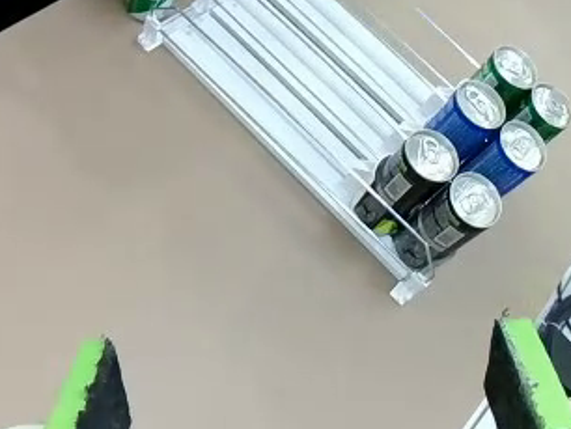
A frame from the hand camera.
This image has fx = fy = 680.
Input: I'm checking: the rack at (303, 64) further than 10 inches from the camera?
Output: Yes.
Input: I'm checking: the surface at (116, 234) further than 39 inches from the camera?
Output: No.
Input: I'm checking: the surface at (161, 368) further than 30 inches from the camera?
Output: No.
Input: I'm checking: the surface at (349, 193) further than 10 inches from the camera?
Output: Yes.
